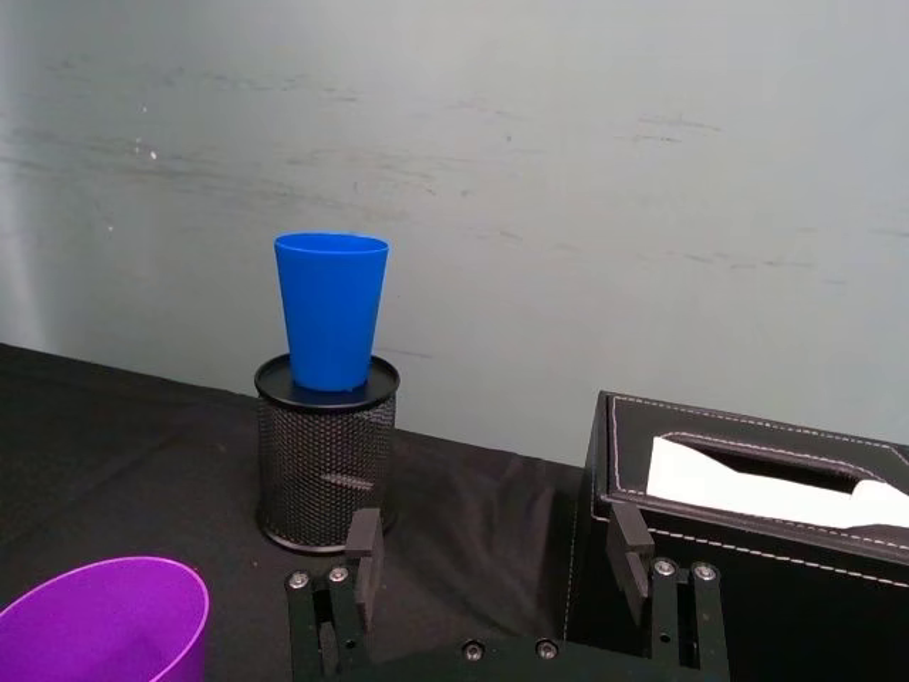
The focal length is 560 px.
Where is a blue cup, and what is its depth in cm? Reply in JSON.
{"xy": [330, 273], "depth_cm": 28.5}
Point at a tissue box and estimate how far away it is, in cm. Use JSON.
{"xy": [815, 596], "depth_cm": 22.8}
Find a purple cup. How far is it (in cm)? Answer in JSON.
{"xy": [115, 618], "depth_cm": 20.4}
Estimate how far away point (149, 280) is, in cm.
84.2
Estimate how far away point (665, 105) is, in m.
0.617
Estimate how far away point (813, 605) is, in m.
0.230
